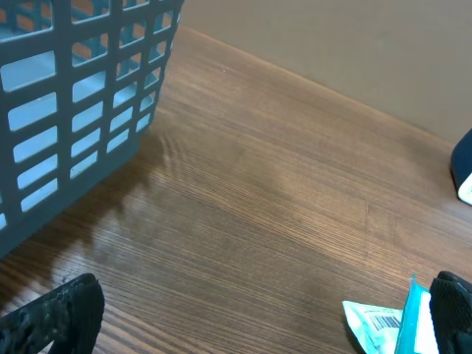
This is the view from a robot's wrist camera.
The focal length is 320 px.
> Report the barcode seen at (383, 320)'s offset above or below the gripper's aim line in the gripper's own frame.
down 13.4cm
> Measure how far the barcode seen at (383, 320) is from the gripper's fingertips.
roughly 19.0cm
